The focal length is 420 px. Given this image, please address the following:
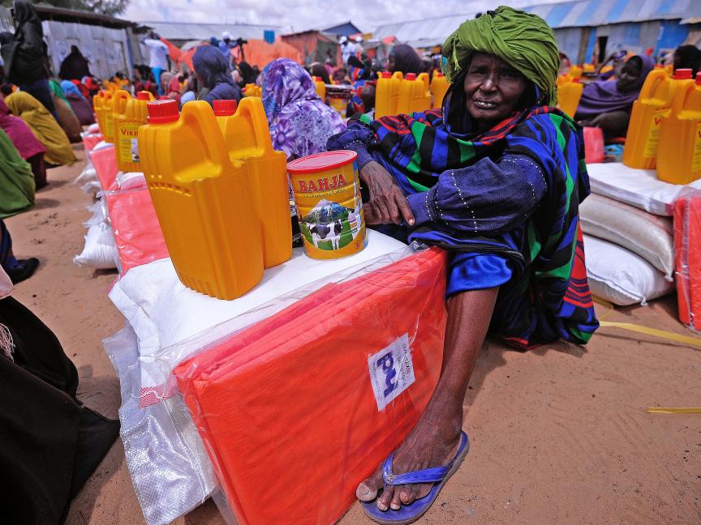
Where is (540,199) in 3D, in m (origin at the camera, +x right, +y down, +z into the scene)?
(0.66, -0.22, 1.42)

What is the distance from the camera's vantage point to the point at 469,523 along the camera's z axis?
1255 millimetres

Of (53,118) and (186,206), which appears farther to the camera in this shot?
(53,118)

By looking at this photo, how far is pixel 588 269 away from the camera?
7.86 feet

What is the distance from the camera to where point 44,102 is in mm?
7225

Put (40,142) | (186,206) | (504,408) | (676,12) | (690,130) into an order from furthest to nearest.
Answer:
(676,12) → (40,142) → (690,130) → (504,408) → (186,206)

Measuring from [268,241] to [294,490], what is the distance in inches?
27.9

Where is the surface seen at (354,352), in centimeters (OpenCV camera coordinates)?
(1, 26, 118)

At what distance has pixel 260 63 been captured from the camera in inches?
526

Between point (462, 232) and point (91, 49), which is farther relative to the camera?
point (91, 49)

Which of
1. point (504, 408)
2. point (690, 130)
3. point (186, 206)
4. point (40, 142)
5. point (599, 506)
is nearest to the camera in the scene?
point (186, 206)

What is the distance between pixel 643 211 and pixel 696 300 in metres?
0.55

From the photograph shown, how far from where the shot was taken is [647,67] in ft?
12.9

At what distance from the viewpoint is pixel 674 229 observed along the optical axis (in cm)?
212

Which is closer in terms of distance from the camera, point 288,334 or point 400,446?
point 288,334

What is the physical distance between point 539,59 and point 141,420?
1823mm

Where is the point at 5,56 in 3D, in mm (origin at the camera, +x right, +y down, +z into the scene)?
(-5510, -3301, 6843)

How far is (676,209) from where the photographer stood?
6.87ft

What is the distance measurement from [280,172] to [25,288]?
2.75 m

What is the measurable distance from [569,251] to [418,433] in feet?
3.06

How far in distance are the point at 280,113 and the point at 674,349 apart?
2655 millimetres

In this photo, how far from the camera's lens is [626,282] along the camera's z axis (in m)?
2.22

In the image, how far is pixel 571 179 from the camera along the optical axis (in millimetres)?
1520
